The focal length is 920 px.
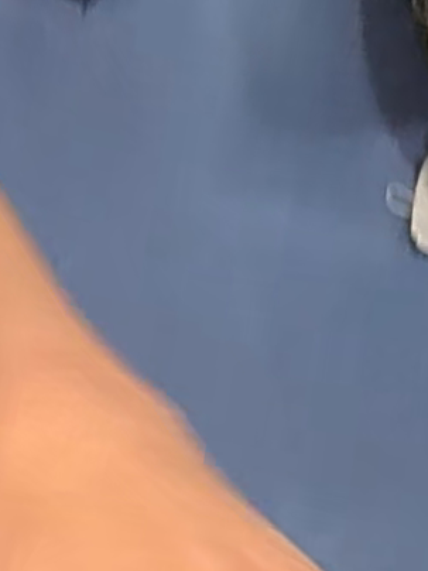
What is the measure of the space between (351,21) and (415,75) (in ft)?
0.246

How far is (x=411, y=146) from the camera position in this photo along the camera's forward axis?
786 mm

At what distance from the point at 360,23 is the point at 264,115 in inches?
4.92

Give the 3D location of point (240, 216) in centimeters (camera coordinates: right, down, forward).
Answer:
(2.2, -5.8, 78.6)

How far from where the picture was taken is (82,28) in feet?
2.652

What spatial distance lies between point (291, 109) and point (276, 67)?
4.3cm

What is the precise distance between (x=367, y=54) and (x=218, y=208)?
18.8 cm

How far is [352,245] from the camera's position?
30.47 inches

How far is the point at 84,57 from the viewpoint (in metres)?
0.798

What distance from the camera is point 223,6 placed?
32.53 inches

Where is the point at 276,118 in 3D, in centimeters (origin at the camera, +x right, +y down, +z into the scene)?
(5.2, -14.2, 78.9)

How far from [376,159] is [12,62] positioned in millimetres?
333

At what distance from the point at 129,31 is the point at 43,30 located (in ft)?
0.257

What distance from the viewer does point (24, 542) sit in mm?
171

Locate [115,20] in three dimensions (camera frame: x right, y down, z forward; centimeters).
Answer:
(-8.7, -23.3, 80.4)

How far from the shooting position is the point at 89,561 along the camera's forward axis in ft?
0.533

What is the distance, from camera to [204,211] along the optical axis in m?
0.790

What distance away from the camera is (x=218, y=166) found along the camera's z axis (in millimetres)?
785
